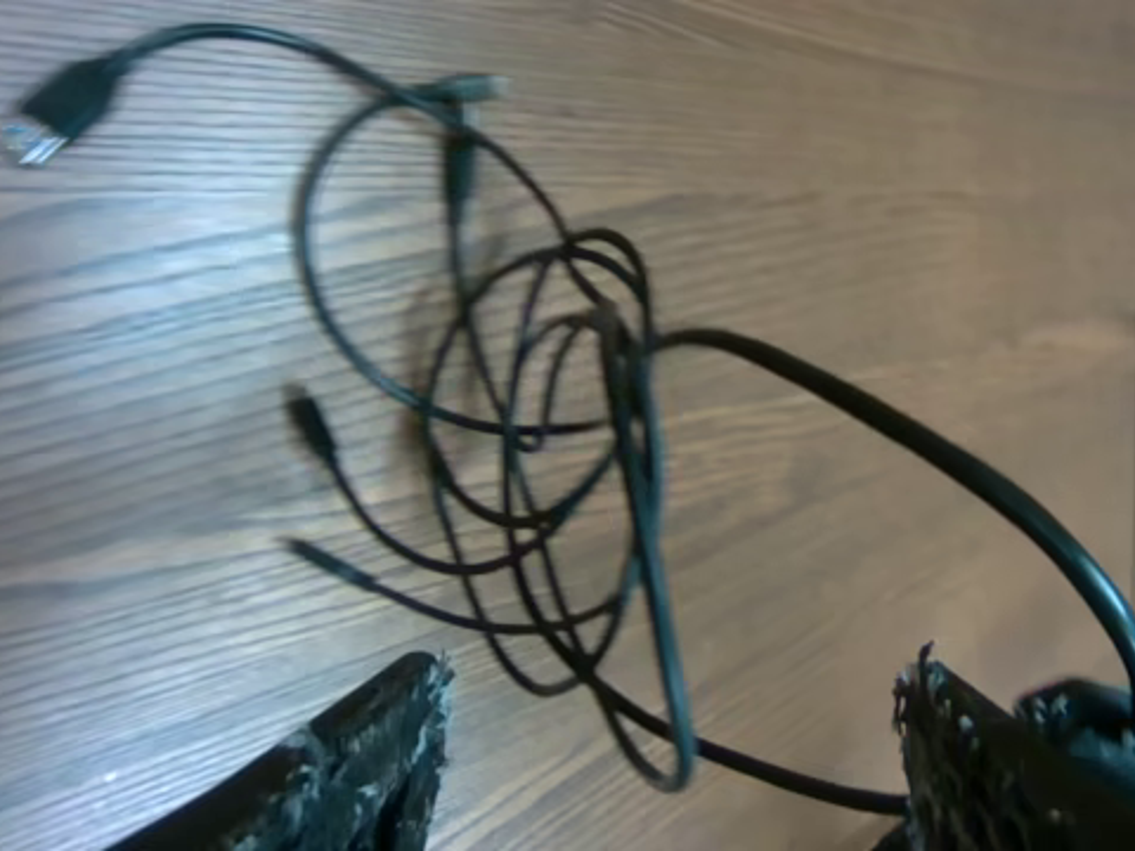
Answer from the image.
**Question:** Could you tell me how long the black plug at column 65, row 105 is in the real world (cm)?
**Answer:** 4.2 cm

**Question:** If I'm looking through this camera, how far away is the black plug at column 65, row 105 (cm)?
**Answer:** 24.9 cm

